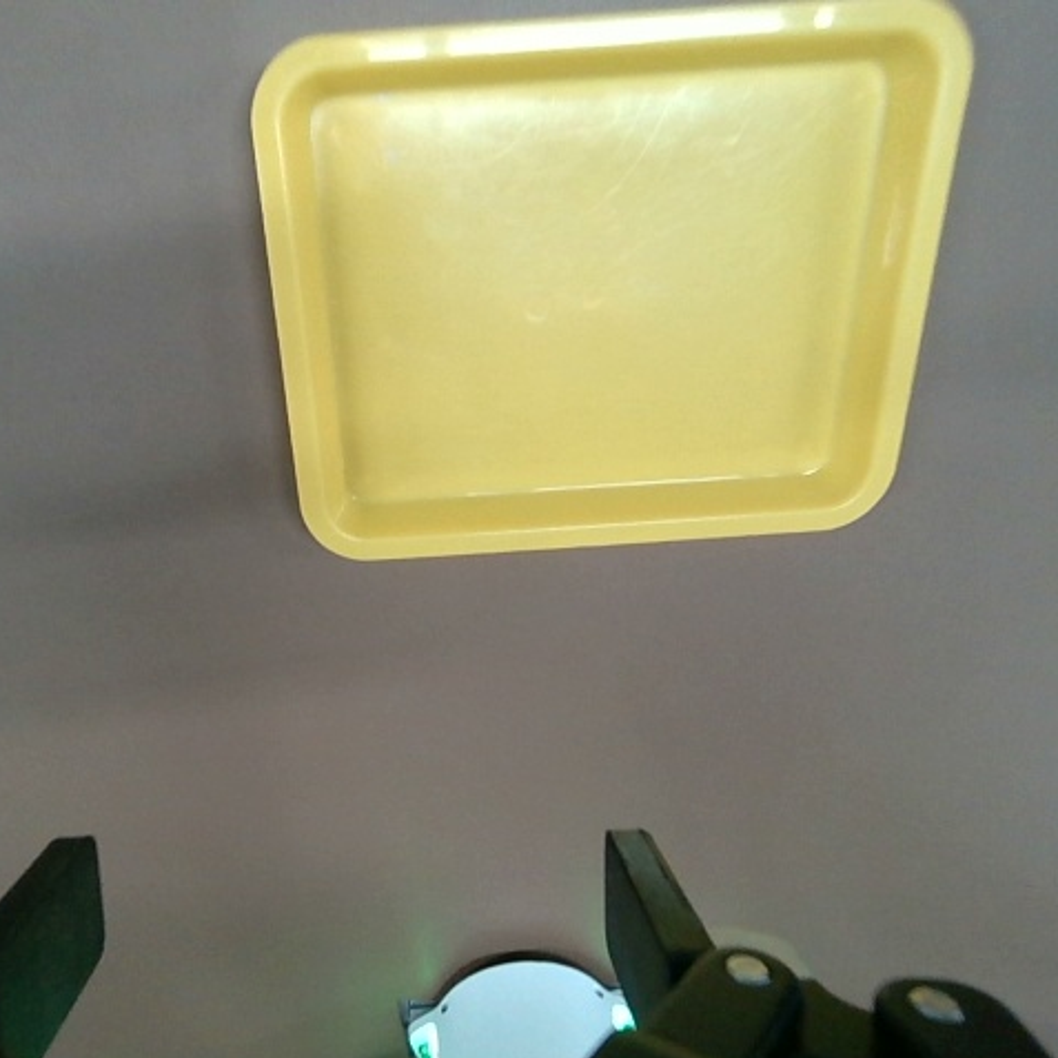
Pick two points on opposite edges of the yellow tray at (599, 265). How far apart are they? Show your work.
True size ~ 33.2 cm
Edge pixels: (275, 304), (934, 256)
Size in pixels = sqrt((934 - 275)**2 + (304 - 256)**2) = 661 px
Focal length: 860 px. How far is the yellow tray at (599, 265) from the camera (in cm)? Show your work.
Depth = focal length * true size / size in pixels = 860 * 33.2 / 661 = 43.2 cm
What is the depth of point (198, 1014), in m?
0.694
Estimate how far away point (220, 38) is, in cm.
40.2
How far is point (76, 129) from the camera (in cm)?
41.8
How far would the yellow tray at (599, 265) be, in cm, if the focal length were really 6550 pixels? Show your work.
Depth = focal length * true size / size in pixels = 6550 * 33.2 / 661 = 329.0 cm
